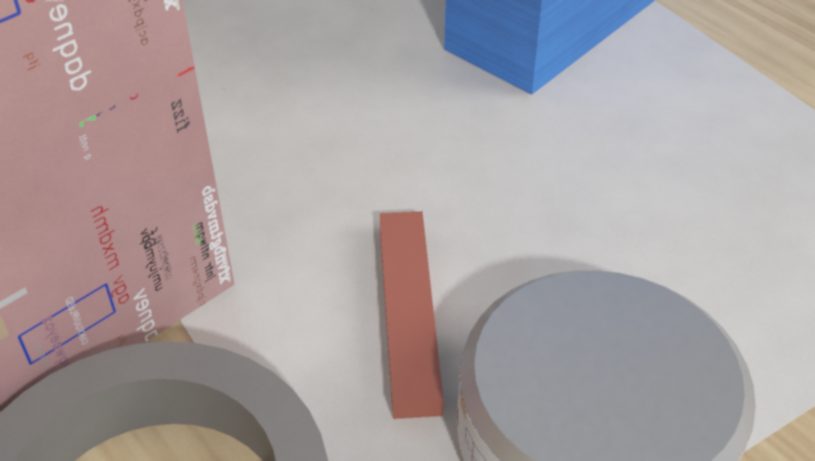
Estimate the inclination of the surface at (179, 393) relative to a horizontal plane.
approximately 90 deg
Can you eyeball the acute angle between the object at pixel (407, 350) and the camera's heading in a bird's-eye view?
approximately 4 deg
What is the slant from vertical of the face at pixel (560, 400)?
approximately 90 deg
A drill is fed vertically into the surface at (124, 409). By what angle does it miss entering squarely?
approximately 90 deg
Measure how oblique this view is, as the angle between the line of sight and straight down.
approximately 44 deg
